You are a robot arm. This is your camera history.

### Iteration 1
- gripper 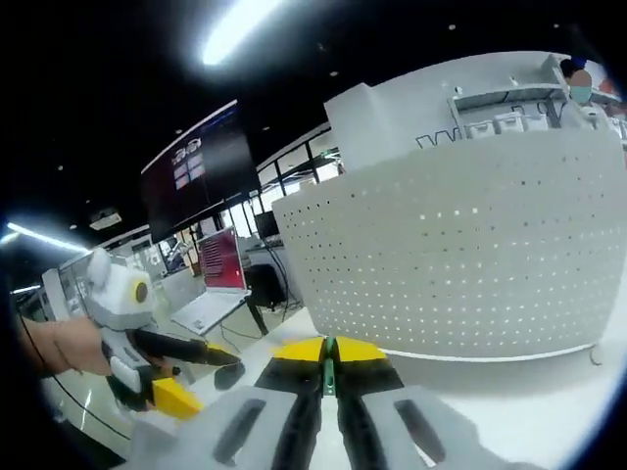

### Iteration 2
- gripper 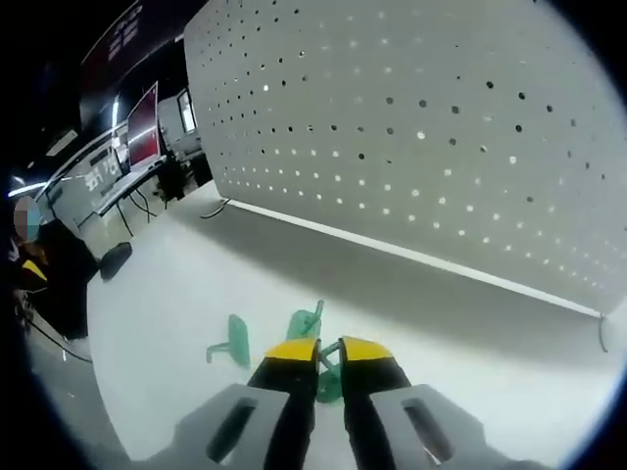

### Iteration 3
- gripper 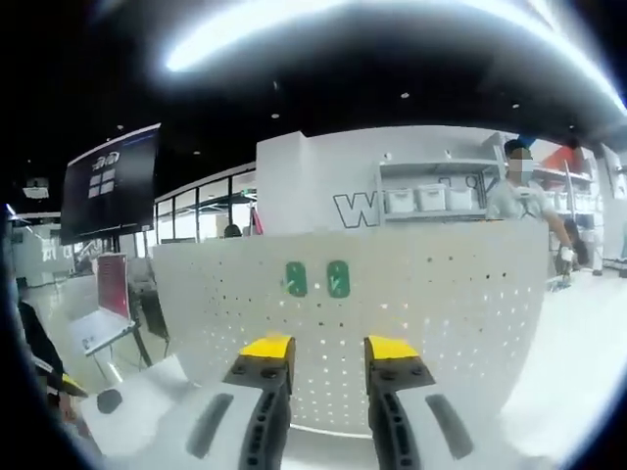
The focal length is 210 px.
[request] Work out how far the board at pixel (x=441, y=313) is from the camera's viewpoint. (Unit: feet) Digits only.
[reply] 0.7
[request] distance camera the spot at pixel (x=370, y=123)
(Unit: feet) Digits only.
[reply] 8.4
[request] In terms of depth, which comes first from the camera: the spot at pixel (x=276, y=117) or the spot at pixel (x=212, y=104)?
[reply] spot at pixel (x=212, y=104)
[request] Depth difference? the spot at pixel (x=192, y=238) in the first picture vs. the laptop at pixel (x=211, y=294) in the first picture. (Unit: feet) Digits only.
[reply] 9.6
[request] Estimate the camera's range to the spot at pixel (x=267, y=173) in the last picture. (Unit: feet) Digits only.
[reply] 9.2
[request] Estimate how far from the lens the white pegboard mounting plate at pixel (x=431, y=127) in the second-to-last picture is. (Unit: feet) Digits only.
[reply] 0.4
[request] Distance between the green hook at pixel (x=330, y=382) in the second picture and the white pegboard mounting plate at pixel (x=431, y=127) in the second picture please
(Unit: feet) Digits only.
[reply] 0.6
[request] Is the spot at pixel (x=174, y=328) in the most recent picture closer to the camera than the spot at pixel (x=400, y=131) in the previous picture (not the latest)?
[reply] no
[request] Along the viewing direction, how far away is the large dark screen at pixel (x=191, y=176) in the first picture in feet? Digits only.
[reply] 2.0
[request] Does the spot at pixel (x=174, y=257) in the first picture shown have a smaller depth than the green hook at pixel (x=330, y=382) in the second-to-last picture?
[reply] no
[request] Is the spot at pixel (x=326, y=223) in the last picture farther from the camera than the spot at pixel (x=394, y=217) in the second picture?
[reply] yes
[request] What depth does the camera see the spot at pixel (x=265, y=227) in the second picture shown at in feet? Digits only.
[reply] 0.9
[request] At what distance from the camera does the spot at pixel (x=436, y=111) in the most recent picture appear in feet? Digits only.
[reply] 6.9
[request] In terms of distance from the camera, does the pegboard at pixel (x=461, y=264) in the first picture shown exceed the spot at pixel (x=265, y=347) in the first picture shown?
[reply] no
